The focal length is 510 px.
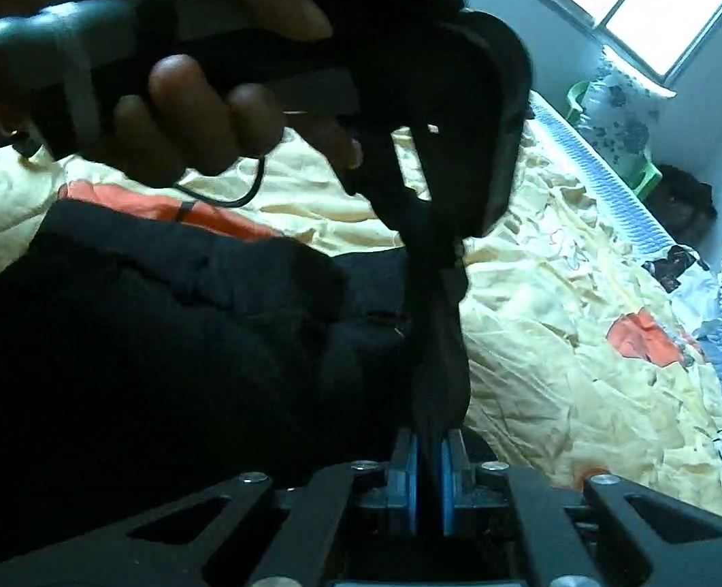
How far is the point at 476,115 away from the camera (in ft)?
0.496

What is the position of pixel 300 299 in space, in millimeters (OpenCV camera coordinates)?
(-30, 3, 255)

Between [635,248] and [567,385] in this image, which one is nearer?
[567,385]

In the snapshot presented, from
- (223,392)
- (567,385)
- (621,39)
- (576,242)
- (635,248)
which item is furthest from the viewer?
(621,39)

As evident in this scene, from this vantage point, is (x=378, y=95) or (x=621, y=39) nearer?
(x=378, y=95)

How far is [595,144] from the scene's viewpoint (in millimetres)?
1973

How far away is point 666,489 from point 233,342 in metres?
0.317

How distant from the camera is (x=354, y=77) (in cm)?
16.5

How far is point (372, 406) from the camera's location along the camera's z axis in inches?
9.20

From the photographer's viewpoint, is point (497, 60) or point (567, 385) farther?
point (567, 385)

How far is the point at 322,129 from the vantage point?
18.6cm

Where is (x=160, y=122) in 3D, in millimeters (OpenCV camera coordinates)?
(-57, -48, 131)

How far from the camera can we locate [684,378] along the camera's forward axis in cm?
47.1

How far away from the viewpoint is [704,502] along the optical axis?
0.320 m

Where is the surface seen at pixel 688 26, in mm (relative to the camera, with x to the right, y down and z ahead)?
(1589, -1394, 1928)

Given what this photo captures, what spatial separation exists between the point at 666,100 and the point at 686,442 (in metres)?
2.129

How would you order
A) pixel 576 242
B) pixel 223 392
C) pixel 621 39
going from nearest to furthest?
pixel 223 392 < pixel 576 242 < pixel 621 39

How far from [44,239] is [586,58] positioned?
2392 mm

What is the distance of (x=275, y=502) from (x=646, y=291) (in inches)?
26.22

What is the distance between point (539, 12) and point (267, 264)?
2196mm

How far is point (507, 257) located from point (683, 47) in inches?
97.70

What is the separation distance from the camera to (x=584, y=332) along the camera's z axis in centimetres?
43.0

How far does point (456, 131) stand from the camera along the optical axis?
16.1 centimetres
